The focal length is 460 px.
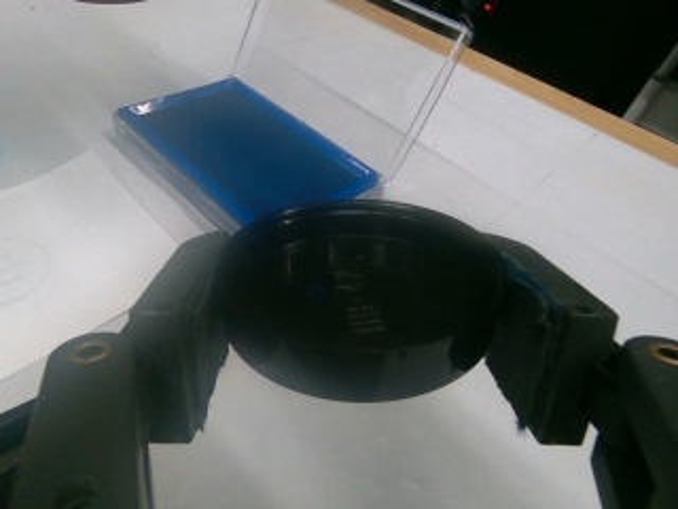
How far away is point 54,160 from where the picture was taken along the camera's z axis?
0.24 meters

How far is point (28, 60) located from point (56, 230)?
0.18 meters

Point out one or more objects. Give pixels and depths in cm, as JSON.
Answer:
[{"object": "black round cap", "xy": [361, 304], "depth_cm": 8.2}]

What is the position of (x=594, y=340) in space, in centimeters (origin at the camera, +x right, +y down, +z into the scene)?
(3.9, 1.3, 7.2)

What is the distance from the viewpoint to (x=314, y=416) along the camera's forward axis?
0.17 m

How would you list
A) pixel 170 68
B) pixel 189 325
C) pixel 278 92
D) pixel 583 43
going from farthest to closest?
pixel 583 43
pixel 170 68
pixel 278 92
pixel 189 325

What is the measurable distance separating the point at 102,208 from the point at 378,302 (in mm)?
187

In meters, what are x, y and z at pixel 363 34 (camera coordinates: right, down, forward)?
(0.013, -0.120, 0.252)

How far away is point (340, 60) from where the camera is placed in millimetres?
265

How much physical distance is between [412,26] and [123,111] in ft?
0.54

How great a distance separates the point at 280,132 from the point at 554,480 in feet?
0.70

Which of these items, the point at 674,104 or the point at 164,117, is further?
the point at 674,104

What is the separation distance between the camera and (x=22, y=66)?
29.9 centimetres

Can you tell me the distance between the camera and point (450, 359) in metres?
0.08

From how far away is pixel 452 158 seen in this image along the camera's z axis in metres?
0.31

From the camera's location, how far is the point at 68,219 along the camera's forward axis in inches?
8.31

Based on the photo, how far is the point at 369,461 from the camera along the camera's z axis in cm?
16.0

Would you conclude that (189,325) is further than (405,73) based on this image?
No
